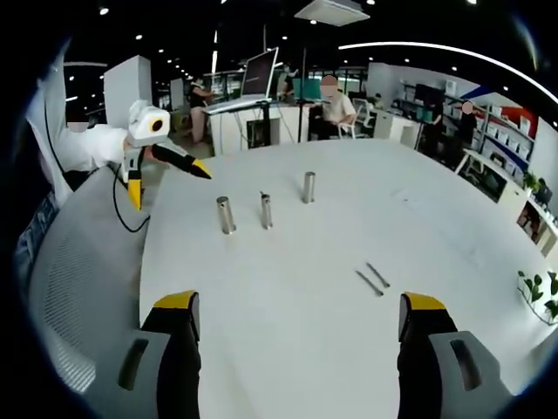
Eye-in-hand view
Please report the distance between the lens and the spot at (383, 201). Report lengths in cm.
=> Around 39cm
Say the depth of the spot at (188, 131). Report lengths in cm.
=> Around 364cm
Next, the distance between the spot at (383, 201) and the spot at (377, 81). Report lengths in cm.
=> Around 614cm
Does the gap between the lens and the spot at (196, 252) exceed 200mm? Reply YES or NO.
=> YES
